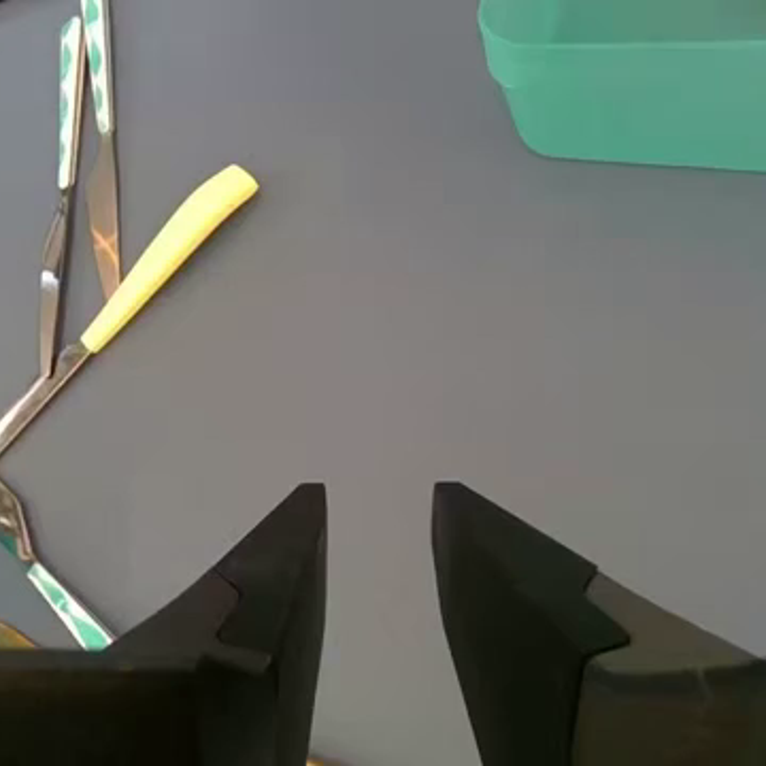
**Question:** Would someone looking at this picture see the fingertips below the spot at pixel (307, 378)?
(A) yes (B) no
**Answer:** A

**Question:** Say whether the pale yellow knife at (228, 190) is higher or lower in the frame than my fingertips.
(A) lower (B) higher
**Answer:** B

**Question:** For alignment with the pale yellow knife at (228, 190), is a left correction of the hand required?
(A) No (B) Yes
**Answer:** B

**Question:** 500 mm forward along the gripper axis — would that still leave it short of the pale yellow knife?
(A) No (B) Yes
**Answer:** A

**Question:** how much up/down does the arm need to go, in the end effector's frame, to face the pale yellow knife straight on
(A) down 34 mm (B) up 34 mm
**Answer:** B

